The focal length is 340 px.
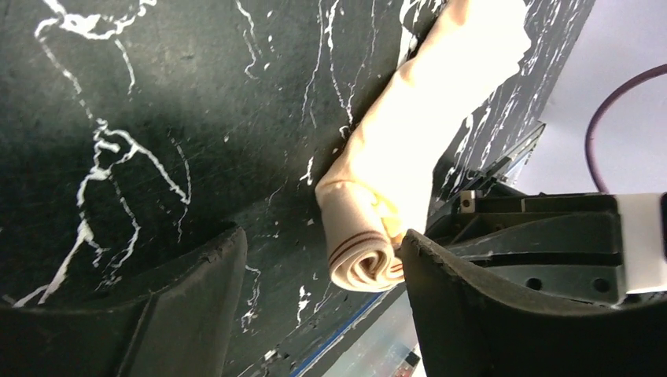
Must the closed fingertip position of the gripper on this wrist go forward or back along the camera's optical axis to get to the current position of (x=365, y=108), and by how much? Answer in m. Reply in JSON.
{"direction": "forward", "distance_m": 0.030}

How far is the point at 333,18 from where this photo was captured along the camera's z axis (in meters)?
0.13

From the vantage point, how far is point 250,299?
182 millimetres

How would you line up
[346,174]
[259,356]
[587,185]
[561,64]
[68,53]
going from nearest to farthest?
[68,53] < [346,174] < [259,356] < [561,64] < [587,185]

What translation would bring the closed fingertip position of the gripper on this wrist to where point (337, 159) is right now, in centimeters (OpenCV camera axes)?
(0.8, -3.4, 2.9)

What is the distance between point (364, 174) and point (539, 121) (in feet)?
2.00

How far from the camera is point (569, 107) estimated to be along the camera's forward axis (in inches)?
24.86

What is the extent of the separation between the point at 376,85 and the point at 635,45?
24.19 inches

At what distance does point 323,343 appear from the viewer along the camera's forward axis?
30.2 centimetres

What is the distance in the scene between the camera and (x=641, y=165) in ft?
1.94

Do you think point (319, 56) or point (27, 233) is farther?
point (319, 56)

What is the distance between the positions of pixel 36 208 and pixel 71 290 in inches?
1.26

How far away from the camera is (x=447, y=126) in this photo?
0.21 m

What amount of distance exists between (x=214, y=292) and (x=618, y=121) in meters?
0.74

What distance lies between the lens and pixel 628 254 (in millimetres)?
190

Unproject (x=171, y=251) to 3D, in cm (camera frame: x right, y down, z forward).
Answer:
(-5.8, 2.2, 12.7)

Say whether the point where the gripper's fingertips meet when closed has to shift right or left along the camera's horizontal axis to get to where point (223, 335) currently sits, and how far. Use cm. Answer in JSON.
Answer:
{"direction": "left", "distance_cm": 3.5}

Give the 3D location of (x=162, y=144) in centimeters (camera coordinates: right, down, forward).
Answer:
(-5.1, -1.5, 10.4)

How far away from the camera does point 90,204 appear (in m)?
0.10

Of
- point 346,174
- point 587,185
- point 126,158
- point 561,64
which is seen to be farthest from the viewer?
point 587,185

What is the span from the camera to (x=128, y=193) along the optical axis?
0.340 feet

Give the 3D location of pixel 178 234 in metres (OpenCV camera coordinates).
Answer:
(-0.055, 0.016, 0.125)

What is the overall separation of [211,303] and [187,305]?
0.02 meters

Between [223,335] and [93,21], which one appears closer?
[93,21]

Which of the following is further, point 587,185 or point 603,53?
point 587,185

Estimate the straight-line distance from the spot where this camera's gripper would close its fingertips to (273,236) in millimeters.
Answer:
33

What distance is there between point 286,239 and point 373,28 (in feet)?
0.36
